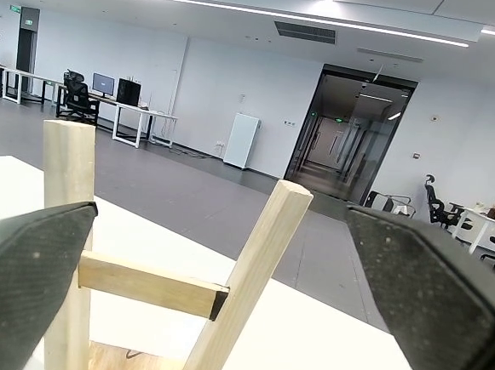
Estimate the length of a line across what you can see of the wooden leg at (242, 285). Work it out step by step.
Actual size ≈ 2.7 cm
Edges: (229, 279), (259, 294)
Size in pixels = sqrt((259 - 229)^2 + (294 - 279)^2) = 34 px
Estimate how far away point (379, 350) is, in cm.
38.2
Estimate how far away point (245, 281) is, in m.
0.186
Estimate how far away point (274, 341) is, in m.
0.345
